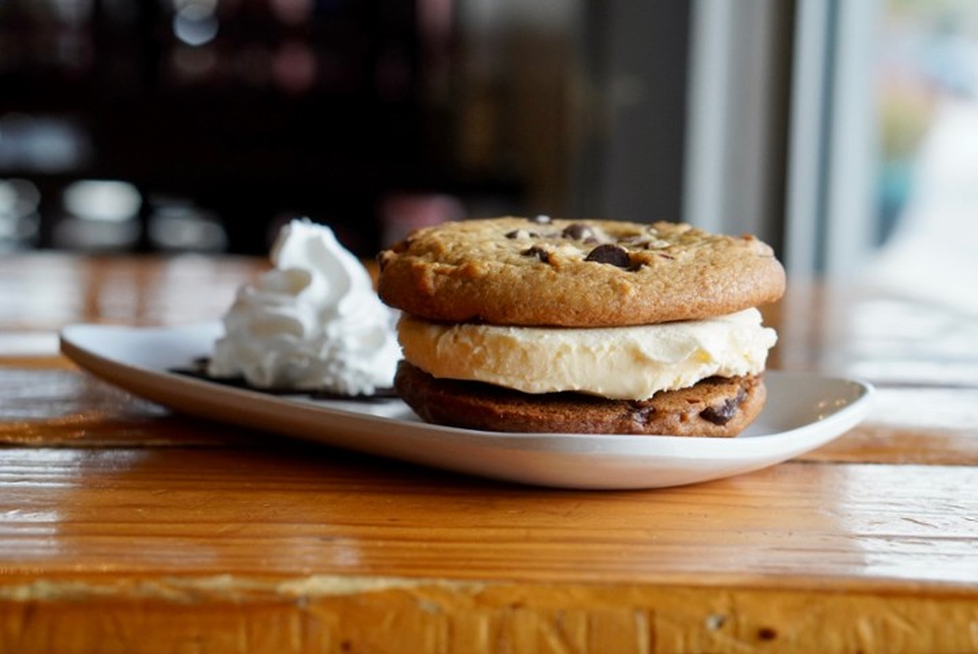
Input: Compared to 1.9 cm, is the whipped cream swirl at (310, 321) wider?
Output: yes
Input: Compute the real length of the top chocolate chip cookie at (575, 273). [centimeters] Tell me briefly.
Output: around 9.0 cm
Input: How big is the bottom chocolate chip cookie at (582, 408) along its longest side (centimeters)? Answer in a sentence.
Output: I'd say 8.0 cm.
